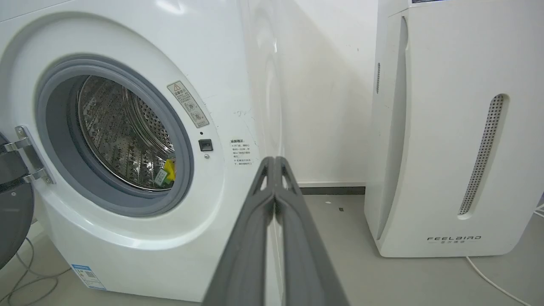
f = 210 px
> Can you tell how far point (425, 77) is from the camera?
415 millimetres
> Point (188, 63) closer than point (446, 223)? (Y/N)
Y
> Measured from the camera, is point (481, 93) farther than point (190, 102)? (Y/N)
Y
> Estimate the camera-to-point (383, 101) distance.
533 millimetres
